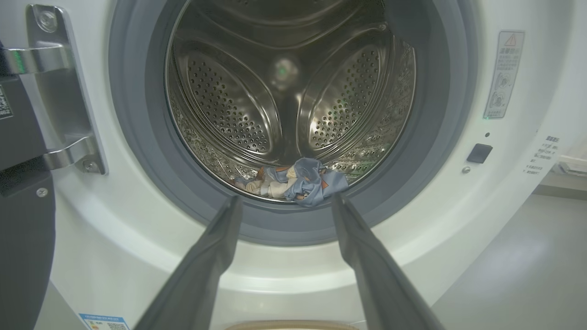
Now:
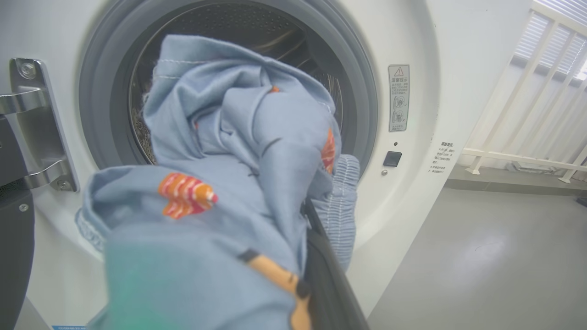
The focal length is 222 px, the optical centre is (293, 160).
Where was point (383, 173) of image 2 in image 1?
[464, 170]
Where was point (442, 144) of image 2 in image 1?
[547, 138]
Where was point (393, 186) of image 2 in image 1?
[473, 187]
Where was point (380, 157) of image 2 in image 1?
[465, 151]
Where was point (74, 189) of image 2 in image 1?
[102, 172]
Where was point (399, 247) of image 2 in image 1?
[465, 257]
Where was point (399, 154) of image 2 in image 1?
[488, 148]
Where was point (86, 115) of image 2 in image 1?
[117, 82]
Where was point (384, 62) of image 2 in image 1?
[495, 25]
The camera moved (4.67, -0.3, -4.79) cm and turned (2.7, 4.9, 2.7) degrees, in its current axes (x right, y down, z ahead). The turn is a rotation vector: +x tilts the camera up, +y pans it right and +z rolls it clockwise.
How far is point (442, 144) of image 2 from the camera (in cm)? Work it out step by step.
In image 1: (547, 138)
Lens distortion: too large to triangulate
Depth by eye ~ 28.2 cm
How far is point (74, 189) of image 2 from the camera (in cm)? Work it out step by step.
In image 1: (102, 172)
Lens distortion: too large to triangulate
Depth by eye ~ 23.2 cm
